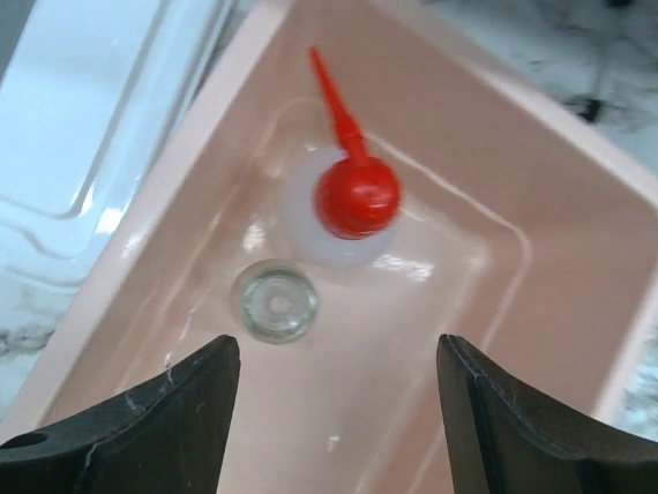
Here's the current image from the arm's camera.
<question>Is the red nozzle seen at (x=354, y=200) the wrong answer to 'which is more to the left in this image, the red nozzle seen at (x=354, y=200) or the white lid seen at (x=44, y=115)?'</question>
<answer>yes</answer>
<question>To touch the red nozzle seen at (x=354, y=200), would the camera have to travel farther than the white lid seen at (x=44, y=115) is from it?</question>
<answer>no</answer>
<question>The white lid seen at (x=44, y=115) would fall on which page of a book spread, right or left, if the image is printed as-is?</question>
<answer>left</answer>
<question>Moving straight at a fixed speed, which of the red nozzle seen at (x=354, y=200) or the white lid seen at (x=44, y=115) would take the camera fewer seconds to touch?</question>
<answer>the red nozzle</answer>
